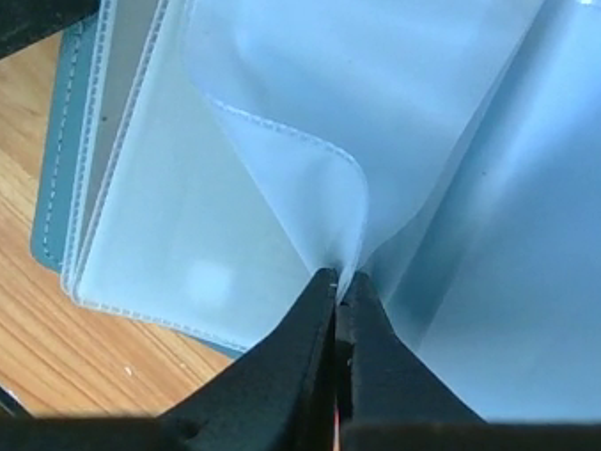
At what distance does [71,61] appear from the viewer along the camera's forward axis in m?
0.161

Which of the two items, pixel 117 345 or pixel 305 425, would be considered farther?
pixel 117 345

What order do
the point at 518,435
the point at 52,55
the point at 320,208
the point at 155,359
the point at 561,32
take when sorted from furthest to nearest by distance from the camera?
the point at 155,359 → the point at 52,55 → the point at 320,208 → the point at 561,32 → the point at 518,435

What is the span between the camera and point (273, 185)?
0.145m

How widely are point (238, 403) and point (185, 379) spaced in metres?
0.105

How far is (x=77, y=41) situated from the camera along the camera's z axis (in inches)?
6.24

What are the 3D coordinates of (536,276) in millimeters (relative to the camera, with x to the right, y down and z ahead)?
(43, 9, 135)

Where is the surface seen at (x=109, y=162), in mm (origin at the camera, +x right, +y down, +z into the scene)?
(-38, -13, 157)

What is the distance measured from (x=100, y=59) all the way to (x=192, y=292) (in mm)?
51

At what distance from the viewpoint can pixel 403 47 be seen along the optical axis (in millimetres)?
127

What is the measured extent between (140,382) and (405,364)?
0.371 feet

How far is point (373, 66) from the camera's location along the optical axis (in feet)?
0.425

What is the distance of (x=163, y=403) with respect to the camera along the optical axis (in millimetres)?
193

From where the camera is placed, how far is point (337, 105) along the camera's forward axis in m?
0.134

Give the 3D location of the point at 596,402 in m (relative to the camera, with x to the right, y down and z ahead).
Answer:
(0.056, 0.033, 0.140)

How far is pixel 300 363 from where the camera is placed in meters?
0.098

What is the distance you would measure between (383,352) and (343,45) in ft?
0.184

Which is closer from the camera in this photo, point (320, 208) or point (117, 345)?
point (320, 208)

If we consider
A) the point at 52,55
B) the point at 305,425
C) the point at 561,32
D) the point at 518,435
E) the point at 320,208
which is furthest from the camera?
the point at 52,55

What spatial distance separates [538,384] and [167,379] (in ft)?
0.294

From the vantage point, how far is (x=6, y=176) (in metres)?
0.187

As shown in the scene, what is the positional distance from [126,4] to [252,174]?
4.1 centimetres

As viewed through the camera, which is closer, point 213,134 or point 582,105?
point 582,105
